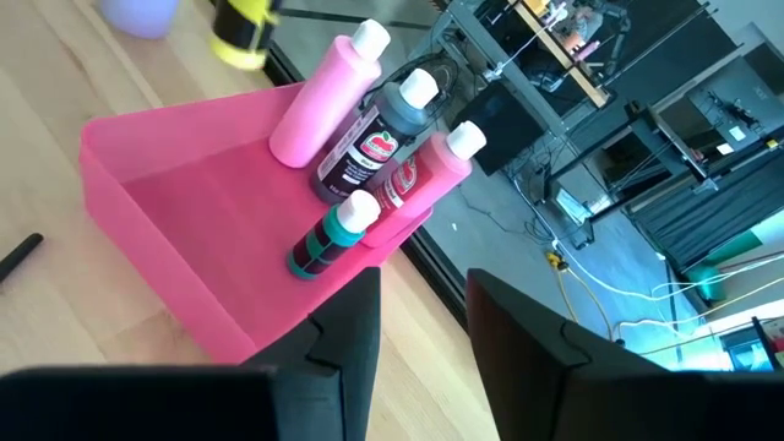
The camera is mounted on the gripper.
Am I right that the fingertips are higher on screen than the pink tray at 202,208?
No
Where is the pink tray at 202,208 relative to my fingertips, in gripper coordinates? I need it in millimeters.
Left 167 millimeters, down 53 millimeters, forward 215 millimeters
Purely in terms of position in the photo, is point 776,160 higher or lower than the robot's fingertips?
Higher
